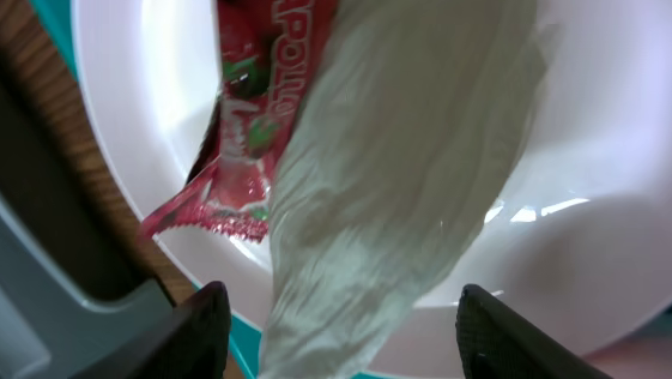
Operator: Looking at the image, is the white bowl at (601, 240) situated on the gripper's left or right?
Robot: Right
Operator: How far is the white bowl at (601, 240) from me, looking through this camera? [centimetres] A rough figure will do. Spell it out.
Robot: Eleven centimetres
